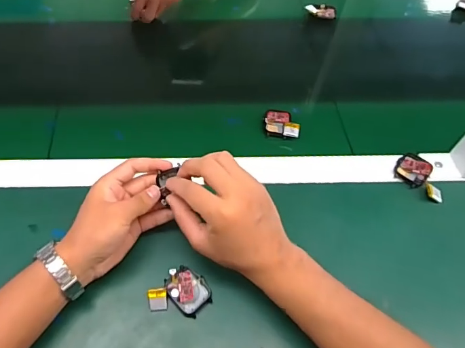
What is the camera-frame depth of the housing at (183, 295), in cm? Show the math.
Edge pixels: (147, 292), (212, 293)
True size across the line of sight ≈ 6.9 cm
Size in the image = √((212 − 147)² + (293 − 292)²) = 65 px
Focal length ≈ 400 px
Distance from the camera = focal length × true size / size in the image = 400 × 6.9 / 65 = 42.5 cm
